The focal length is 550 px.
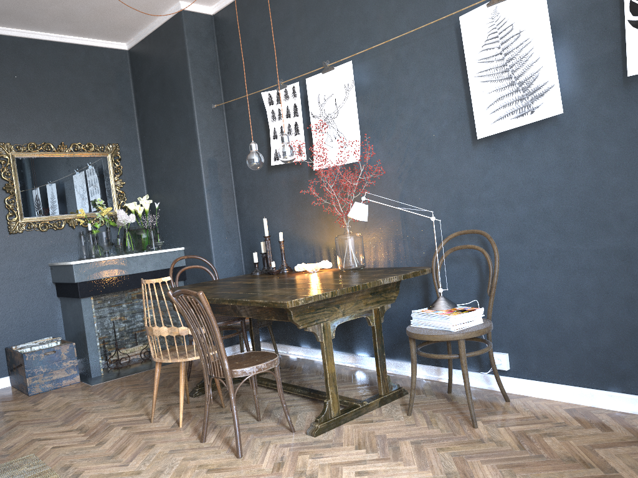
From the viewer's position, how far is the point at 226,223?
4803 mm

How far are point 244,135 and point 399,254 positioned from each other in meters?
1.87

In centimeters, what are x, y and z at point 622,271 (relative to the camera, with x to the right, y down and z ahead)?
(141, 11, 258)

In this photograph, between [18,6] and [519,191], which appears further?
[18,6]

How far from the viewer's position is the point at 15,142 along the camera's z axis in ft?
15.5

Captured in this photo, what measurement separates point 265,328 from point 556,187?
9.17 feet

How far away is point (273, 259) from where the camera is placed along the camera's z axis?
4.57 metres

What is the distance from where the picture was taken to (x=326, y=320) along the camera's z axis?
9.32 feet

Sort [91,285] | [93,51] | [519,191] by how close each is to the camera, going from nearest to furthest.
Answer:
1. [519,191]
2. [91,285]
3. [93,51]

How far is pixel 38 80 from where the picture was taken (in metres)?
4.86

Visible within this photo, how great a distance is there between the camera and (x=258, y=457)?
8.45 feet

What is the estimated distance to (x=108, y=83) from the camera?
528cm

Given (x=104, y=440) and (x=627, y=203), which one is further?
(x=104, y=440)

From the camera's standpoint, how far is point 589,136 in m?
2.61

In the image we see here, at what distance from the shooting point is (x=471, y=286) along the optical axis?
3193mm

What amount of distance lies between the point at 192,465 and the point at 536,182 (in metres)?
2.19

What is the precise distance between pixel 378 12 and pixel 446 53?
1.98ft

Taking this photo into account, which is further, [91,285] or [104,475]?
[91,285]

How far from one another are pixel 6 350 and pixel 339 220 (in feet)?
9.75

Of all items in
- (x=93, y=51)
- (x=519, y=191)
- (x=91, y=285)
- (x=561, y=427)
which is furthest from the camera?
(x=93, y=51)

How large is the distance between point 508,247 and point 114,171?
3.82 metres

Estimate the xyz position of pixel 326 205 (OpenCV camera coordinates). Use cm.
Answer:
(6, -31, 401)

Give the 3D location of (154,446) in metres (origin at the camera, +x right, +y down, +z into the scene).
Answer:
(-0.86, 1.03, 2.87)
